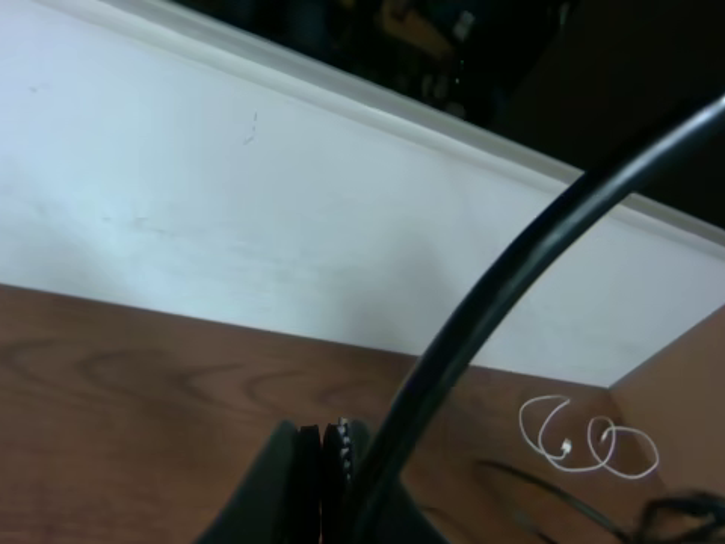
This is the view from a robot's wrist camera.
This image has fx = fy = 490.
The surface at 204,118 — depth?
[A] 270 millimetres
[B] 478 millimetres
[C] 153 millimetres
B

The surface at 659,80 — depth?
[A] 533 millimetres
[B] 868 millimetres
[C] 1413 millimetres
B

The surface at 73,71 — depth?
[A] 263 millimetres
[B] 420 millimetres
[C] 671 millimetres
B

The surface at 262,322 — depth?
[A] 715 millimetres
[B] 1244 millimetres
A

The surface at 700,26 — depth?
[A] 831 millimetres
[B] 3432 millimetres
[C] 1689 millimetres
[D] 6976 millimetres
A

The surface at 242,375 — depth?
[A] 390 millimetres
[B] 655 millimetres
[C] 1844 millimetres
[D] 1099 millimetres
B

